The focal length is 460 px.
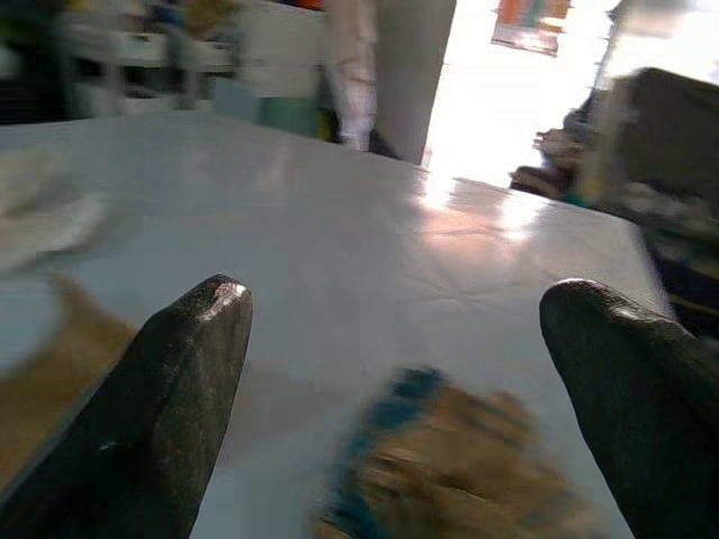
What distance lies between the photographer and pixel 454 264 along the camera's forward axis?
0.407m

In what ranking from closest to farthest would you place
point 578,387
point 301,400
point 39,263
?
point 578,387 → point 301,400 → point 39,263

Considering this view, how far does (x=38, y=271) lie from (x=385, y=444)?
25.5cm

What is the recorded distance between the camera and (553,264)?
0.443 m

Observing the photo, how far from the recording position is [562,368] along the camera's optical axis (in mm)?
96

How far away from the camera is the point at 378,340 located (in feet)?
0.926

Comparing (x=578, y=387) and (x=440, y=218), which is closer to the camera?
(x=578, y=387)

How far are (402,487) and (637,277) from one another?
0.405 m

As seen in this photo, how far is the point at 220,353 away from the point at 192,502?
0.023 metres

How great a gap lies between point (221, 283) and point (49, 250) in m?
0.265

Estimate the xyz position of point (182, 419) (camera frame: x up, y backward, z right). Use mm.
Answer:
(-22, -64, -24)

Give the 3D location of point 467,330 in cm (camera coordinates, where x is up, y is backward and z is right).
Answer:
(-4.4, -30.7, 7.6)

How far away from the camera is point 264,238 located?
1.289 ft

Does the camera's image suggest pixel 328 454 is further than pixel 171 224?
No

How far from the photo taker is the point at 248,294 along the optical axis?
0.104m

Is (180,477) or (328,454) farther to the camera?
(328,454)

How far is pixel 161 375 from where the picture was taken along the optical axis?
63mm

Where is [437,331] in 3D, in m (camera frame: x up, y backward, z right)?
(-0.044, -0.302, 0.055)

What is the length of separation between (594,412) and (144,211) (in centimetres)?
39.8

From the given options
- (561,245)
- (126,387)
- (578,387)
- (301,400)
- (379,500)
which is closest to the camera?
(126,387)

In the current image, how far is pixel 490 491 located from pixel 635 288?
1.146ft

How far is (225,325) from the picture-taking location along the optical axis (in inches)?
3.25

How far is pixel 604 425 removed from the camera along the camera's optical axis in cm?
7.9
